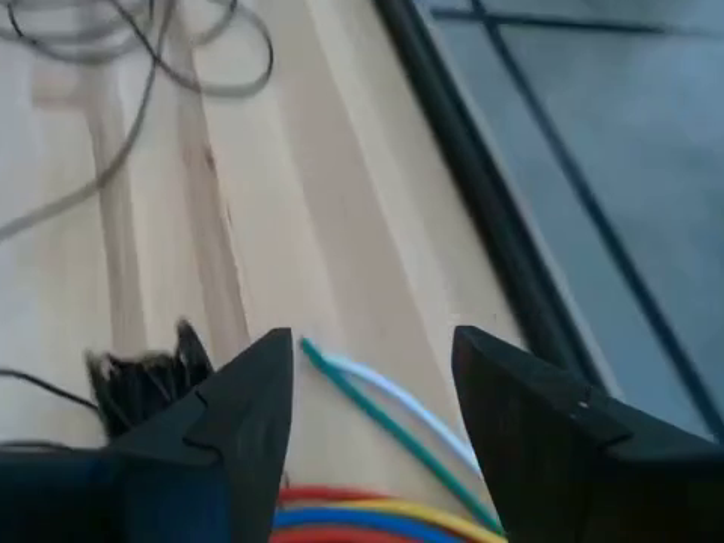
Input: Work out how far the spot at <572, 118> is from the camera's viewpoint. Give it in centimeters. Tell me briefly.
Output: The range from the camera to the spot at <572, 118> is 176.5 centimeters.
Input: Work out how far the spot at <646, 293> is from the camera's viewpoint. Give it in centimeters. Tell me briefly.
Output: The range from the camera to the spot at <646, 293> is 148.6 centimeters.
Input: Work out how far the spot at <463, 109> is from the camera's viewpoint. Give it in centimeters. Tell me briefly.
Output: The range from the camera to the spot at <463, 109> is 30.9 centimeters.
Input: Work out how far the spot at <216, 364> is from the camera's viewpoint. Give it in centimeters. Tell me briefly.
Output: The range from the camera to the spot at <216, 364> is 20.7 centimeters.
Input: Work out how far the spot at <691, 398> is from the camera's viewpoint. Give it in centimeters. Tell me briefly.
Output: The range from the camera to the spot at <691, 398> is 135.8 centimeters.
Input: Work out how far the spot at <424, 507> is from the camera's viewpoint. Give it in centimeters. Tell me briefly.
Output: The range from the camera to the spot at <424, 507> is 20.2 centimeters.
